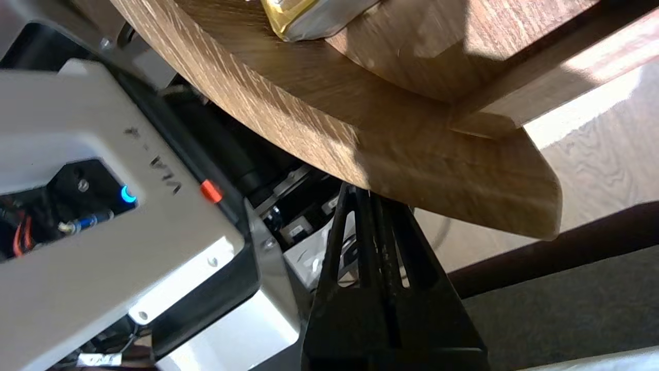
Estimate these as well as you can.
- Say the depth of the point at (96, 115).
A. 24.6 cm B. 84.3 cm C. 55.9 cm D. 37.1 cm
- A
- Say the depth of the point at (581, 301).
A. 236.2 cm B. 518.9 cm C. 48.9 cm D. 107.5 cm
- C
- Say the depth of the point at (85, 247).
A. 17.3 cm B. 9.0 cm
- A
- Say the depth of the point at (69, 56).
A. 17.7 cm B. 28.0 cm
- B
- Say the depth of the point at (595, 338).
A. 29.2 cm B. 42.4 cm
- B
